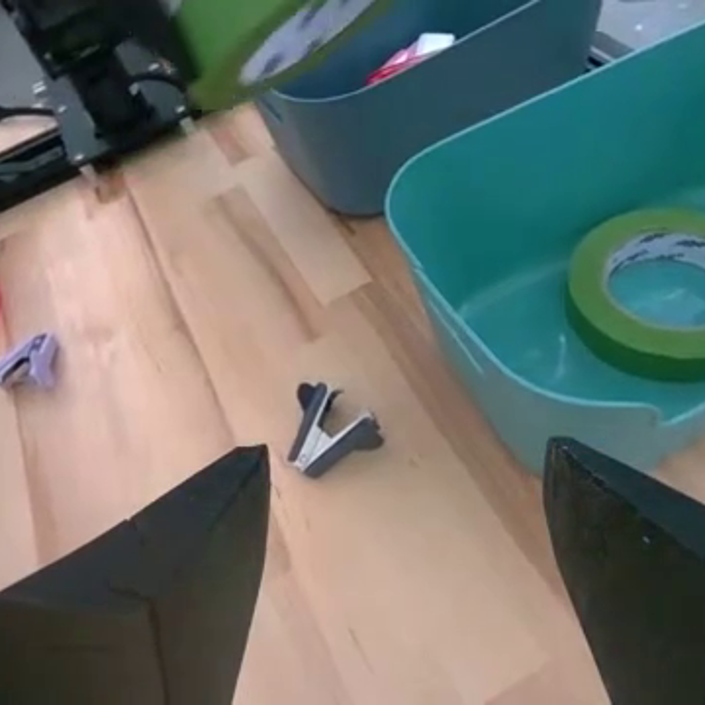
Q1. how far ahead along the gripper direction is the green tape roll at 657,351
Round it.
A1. Around 23 centimeters.

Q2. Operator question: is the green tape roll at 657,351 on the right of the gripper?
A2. Yes.

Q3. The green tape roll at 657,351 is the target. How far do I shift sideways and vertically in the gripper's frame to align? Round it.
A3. 16 centimeters to the right, 7 centimeters down.

